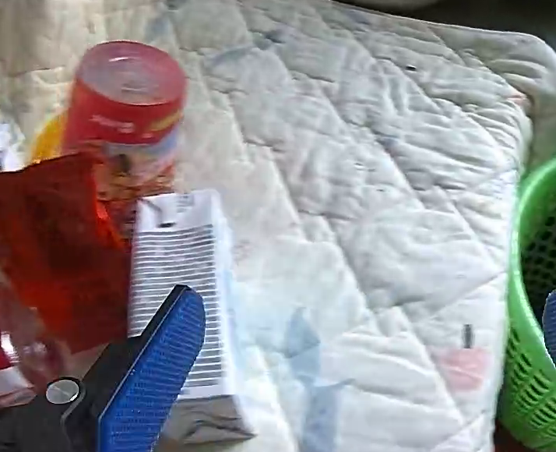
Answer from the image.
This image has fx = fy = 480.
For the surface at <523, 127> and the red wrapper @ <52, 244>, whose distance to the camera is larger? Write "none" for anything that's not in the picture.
the surface at <523, 127>
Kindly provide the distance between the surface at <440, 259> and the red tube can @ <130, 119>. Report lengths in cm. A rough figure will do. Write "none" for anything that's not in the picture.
18 cm
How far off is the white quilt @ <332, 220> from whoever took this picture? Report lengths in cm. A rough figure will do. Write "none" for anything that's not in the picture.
30 cm
